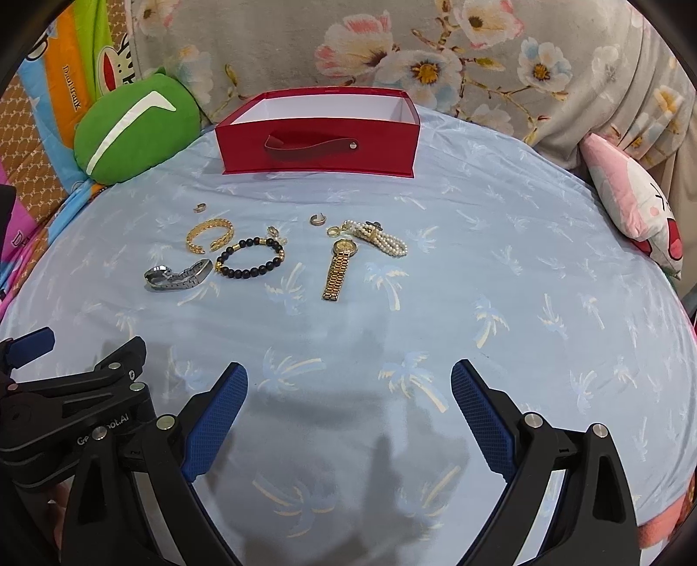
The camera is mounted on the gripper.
Find the distance between point (453,251) and the camera.
About 278 mm.

Tell me how far into the scene point (516,361) sits, measured from the camera.
191 mm from the camera.

Point (335,257) and point (333,68): which of them is farther from the lens?
I'd go with point (333,68).

distance from camera to point (359,520)?
About 117 mm from the camera.

the depth at point (342,173)?
Somewhere near 397 mm.

Camera distance of point (149,152)?
It's roughly 444 mm from the lens.

Let me check the distance from point (149,152) to point (516,361).
Somewhere around 776 mm.

